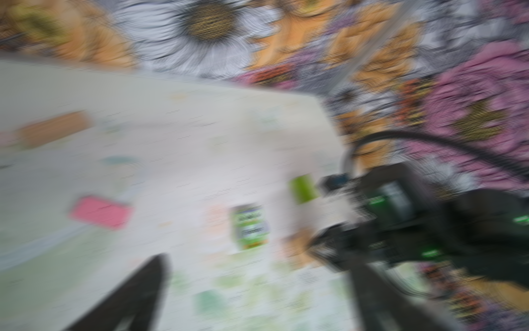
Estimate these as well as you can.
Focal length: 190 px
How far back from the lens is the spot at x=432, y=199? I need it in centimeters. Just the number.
22
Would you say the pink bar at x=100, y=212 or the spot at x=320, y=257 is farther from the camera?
spot at x=320, y=257
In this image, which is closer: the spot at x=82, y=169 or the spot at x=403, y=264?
spot at x=82, y=169
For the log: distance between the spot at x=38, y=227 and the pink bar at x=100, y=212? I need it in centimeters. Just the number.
6
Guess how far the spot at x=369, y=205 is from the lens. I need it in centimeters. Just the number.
24
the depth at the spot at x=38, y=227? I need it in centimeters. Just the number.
24
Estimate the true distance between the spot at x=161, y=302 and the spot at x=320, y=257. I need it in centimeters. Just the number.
27
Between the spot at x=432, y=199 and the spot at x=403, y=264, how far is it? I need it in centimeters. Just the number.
47
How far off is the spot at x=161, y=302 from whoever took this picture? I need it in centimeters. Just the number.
26
